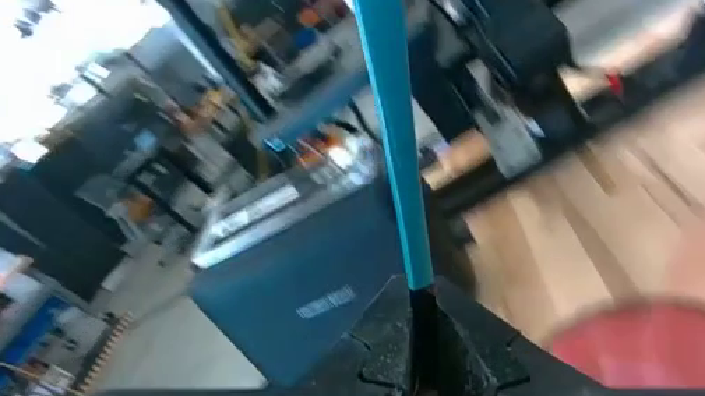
the spot at pixel (522, 211) observed depth: 49.3 centimetres
the spoon at (388, 116) distance to camera: 7.5 centimetres
proximity winner the spot at pixel (465, 378) vs the spot at pixel (577, 71): The spot at pixel (465, 378)
